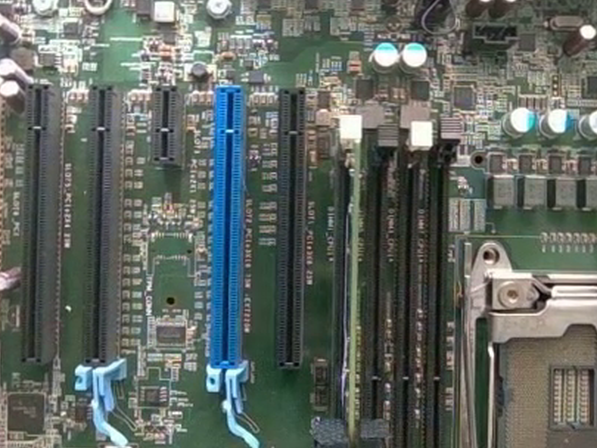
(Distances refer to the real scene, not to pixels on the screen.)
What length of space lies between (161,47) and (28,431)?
0.137 meters

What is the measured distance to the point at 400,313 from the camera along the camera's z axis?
193 mm

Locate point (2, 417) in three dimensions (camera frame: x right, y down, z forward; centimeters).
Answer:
(-9.9, 6.5, 19.7)

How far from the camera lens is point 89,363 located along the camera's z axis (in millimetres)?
188

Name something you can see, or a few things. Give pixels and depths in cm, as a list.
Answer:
- socket (581, 370): 19.2 cm
- board (161, 304): 19.7 cm

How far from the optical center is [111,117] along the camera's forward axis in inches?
7.57

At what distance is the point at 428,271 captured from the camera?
0.633 feet

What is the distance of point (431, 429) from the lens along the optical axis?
19.2 centimetres

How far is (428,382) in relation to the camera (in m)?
0.192

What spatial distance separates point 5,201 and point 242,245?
0.081 meters

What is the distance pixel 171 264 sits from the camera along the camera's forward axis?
0.197 metres

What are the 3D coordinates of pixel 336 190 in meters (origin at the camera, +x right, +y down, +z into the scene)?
(0.013, -0.011, 0.196)

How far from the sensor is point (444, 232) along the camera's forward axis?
0.633ft

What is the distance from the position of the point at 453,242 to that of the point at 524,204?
2.7 cm

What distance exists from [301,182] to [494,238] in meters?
0.068
